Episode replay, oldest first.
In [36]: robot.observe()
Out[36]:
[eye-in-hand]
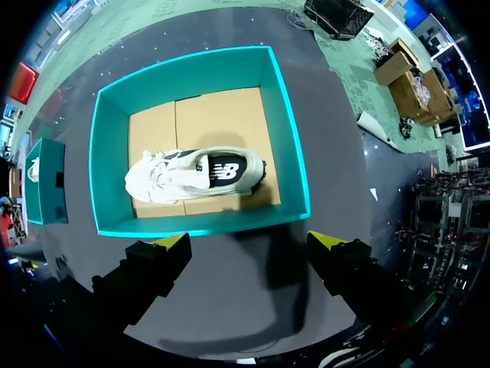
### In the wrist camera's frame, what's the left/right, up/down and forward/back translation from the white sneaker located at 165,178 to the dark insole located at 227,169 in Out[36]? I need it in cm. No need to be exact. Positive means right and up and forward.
(10, 2, 5)

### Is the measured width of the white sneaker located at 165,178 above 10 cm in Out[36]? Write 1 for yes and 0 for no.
0

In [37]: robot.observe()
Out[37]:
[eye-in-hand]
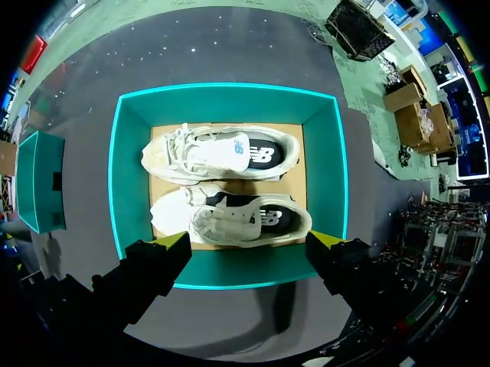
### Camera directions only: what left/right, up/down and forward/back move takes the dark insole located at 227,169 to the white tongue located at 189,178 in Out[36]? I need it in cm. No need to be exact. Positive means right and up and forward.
(-6, -2, -4)

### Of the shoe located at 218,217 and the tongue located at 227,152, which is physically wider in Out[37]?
shoe

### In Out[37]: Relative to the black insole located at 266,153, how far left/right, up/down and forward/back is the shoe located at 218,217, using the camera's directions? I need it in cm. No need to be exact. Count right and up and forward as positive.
(-8, -11, -6)

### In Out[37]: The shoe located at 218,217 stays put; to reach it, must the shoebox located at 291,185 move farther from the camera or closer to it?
closer

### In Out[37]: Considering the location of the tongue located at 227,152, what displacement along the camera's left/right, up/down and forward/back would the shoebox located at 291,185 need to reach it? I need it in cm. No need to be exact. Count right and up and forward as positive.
(-13, 6, -10)

